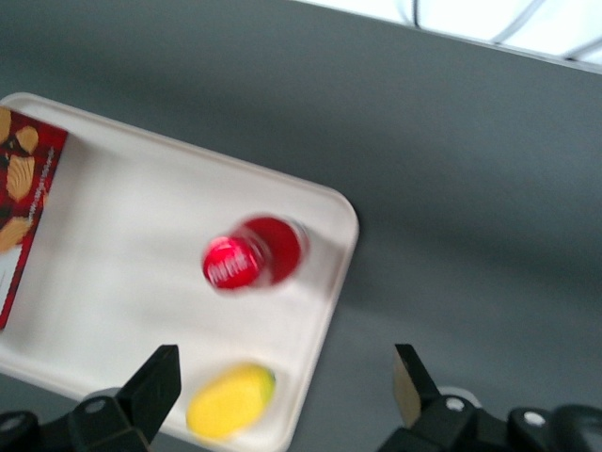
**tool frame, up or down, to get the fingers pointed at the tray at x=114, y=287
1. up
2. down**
2.

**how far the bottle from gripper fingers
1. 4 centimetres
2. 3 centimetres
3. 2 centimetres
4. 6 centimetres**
4.

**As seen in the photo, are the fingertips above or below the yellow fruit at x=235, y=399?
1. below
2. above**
2.

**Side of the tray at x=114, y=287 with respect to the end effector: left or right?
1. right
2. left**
2.

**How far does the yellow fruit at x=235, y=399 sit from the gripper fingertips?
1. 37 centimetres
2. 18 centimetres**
2.

